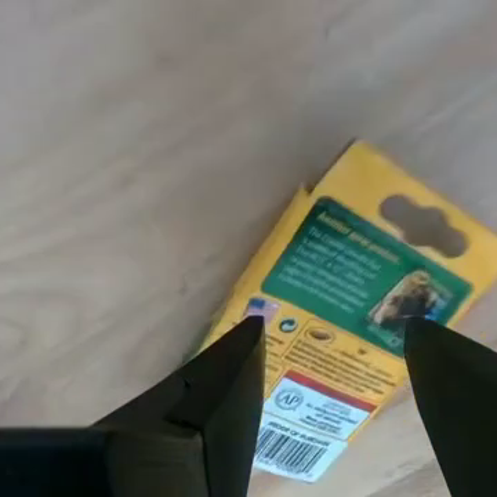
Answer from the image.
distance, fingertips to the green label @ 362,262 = 1.1in
